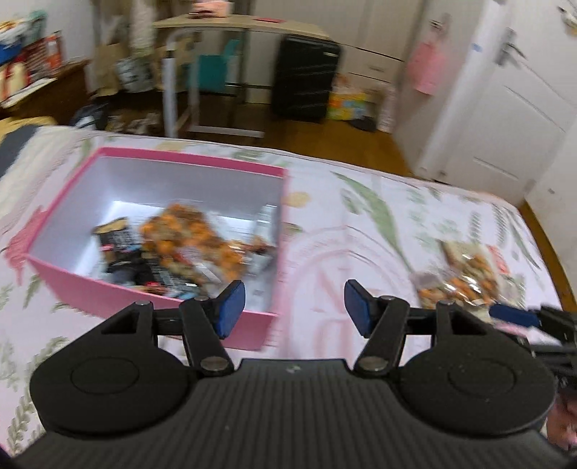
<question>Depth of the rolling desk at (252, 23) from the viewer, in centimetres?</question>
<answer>around 68.7 cm</answer>
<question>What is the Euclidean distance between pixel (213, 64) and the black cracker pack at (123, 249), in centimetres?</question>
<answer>around 124.7 cm</answer>
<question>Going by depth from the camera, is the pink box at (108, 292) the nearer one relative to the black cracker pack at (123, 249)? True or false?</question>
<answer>true</answer>
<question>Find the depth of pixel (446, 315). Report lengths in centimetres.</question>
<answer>around 7.9 cm</answer>
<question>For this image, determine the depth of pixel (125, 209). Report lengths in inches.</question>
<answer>around 14.6 in</answer>
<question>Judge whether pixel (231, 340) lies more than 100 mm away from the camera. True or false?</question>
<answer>true</answer>
